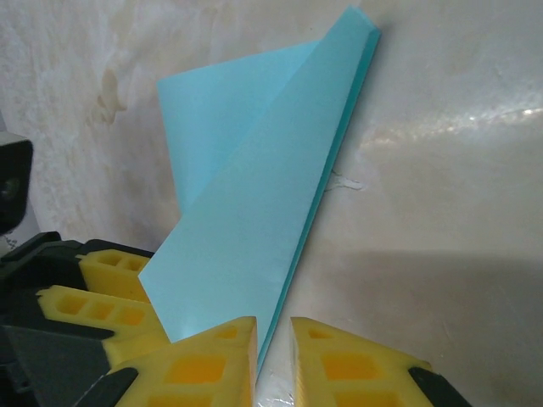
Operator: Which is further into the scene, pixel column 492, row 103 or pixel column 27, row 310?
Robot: pixel column 27, row 310
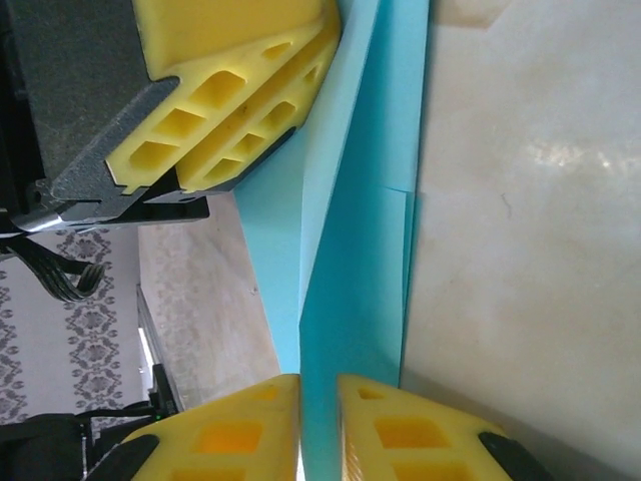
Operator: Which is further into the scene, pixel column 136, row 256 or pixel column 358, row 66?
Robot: pixel column 136, row 256
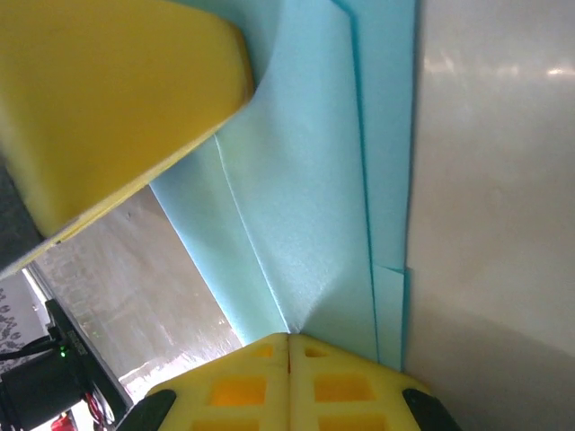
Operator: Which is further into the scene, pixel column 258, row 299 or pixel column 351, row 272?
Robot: pixel column 258, row 299
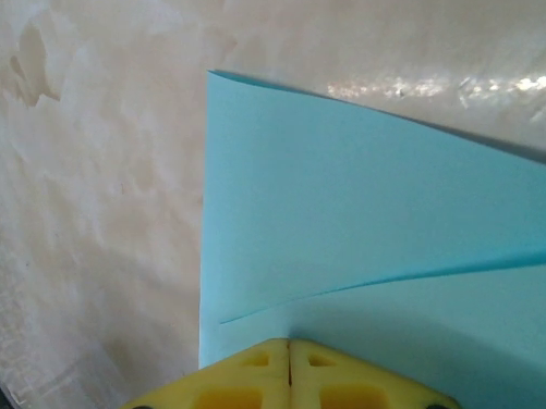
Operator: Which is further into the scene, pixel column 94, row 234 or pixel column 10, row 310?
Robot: pixel column 10, row 310
